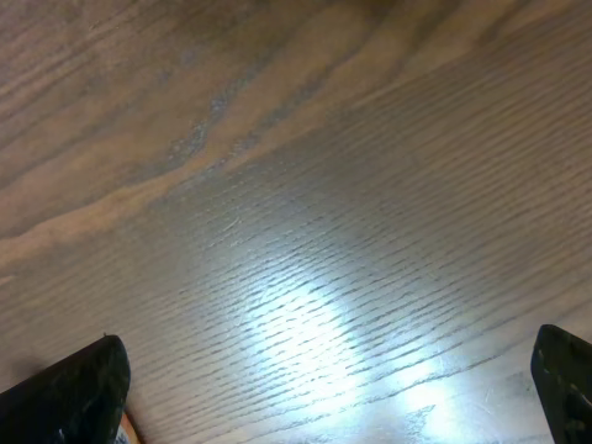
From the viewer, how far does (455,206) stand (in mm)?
205

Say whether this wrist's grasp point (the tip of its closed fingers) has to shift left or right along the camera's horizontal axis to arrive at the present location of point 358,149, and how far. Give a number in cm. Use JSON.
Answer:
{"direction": "right", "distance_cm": 2.6}

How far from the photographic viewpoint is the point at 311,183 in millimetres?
209

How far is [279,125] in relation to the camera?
202 mm

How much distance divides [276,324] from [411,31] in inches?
6.70

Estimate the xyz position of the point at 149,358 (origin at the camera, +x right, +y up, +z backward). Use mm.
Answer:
(-88, -82, -246)

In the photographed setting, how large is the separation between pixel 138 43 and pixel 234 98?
53 millimetres

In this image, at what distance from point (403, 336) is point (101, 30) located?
0.225 metres

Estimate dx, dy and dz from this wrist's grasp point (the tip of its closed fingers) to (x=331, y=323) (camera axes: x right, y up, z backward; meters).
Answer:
(0.014, -0.024, -0.135)

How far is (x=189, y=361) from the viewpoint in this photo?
9.64 inches

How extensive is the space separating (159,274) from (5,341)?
110mm

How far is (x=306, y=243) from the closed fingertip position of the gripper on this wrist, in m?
0.125

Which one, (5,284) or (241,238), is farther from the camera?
(5,284)

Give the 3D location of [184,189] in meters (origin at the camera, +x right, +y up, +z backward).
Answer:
(-0.059, 0.017, -0.216)

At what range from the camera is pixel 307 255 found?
0.220m

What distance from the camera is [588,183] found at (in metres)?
0.195

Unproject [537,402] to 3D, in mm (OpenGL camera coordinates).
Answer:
(146, -109, -231)

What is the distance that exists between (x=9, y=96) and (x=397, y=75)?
19.6 centimetres

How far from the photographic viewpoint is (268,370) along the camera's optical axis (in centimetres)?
24.1

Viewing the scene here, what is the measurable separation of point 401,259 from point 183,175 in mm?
125

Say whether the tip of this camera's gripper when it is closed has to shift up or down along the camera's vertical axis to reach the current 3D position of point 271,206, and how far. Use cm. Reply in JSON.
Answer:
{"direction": "up", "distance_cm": 4.3}

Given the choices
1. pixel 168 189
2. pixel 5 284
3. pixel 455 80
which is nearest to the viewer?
pixel 455 80

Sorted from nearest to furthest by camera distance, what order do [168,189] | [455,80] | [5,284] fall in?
[455,80], [168,189], [5,284]

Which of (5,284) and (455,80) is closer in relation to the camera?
(455,80)

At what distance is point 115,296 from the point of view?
23.7 cm

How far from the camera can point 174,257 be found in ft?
0.745

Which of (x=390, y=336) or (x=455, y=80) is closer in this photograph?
(x=455, y=80)
